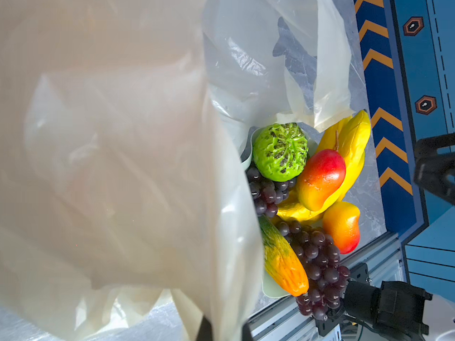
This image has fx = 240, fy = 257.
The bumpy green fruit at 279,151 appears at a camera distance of 27.8 centimetres.
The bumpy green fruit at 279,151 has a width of 6.6 centimetres.
